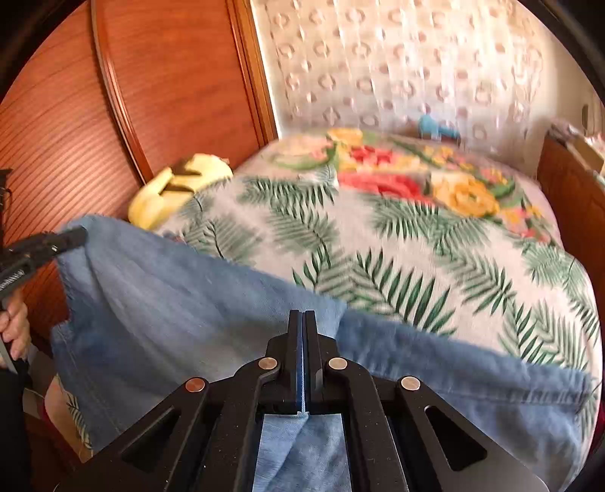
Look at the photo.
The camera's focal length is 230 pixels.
* **the spot at pixel x=406, y=236 distance to camera:** 23.7 cm
* **more distant of the spot at pixel x=274, y=257 / the spot at pixel x=384, y=128:** The spot at pixel x=384, y=128
* **camera distance difference the spot at pixel x=142, y=102 vs the spot at pixel x=249, y=234:** 23.3 cm
* **the spot at pixel x=205, y=163 depth value:** 59.9 cm
* **Distance (the spot at pixel x=249, y=234, the spot at pixel x=384, y=128):** 178.9 cm
* **the spot at pixel x=331, y=238 camera distance:** 25.2 cm
* **the spot at pixel x=274, y=257 to the spot at pixel x=142, y=102 dist:** 76.8 cm
* **real distance the spot at pixel x=205, y=163 to the spot at pixel x=331, y=238:** 53.1 cm
